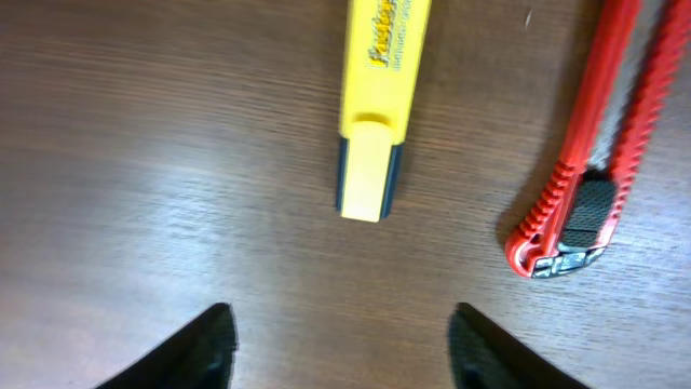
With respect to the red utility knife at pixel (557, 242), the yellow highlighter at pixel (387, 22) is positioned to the left in the frame.
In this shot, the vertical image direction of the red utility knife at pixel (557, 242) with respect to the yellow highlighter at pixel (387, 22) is down.
